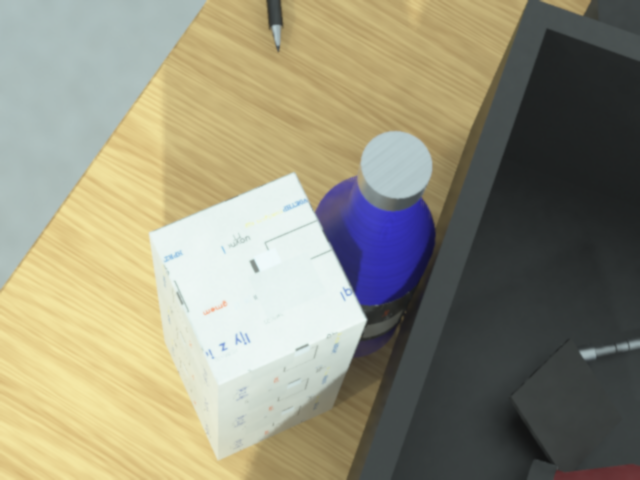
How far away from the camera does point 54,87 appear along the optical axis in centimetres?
178.9

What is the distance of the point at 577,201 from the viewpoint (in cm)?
85.5

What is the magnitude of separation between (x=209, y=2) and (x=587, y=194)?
25.4 cm

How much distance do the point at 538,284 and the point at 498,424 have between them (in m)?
0.086

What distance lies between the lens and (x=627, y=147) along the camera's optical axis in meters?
0.789

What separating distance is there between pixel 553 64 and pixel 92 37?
116.3 centimetres

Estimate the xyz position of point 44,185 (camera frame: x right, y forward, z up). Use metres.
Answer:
(-0.331, 1.750, 0.066)

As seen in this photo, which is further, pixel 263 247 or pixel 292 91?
pixel 292 91

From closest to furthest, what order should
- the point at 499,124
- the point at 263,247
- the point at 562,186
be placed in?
the point at 263,247, the point at 499,124, the point at 562,186

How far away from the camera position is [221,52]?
2.859 ft

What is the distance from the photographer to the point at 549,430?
2.581 feet

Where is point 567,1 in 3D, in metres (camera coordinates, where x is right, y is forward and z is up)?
(0.153, 0.898, 0.147)

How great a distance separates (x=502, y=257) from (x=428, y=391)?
0.299 ft

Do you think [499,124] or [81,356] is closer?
[499,124]

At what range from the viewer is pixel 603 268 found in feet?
2.767

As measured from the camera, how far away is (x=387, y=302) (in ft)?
2.333

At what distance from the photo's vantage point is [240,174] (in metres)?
0.849
